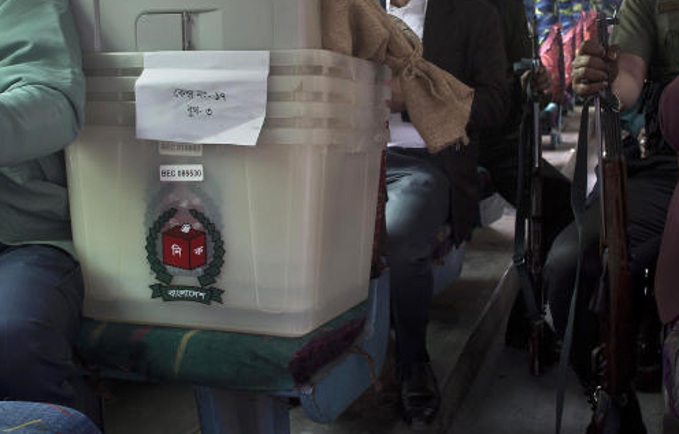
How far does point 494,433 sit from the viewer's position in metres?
2.38

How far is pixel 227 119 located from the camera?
1.31 m

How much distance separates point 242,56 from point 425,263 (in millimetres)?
1036

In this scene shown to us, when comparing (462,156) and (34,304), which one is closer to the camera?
(34,304)

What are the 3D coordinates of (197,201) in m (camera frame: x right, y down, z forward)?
(-0.23, -0.03, 1.39)

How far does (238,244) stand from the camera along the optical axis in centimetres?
137

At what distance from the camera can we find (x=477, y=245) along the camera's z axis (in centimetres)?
385

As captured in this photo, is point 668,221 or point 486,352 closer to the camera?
point 668,221

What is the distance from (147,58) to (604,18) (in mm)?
1049

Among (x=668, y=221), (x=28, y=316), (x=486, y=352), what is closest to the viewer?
(x=28, y=316)

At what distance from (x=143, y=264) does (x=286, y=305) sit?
0.87 ft

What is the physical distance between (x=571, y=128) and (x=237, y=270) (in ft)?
24.1

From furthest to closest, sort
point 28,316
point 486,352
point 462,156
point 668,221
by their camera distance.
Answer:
1. point 486,352
2. point 462,156
3. point 668,221
4. point 28,316

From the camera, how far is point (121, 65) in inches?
56.0

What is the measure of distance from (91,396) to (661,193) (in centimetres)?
147

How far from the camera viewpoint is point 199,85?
52.3 inches

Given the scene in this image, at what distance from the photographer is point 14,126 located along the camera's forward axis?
1.30 m

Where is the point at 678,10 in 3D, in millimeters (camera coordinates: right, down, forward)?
(964, -588, 2311)

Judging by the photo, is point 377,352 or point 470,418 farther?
point 470,418

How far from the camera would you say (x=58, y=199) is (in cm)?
150

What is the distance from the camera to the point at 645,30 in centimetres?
236

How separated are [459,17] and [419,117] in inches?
44.7

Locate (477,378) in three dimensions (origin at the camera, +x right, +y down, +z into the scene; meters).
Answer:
(0.45, 0.53, 2.77)
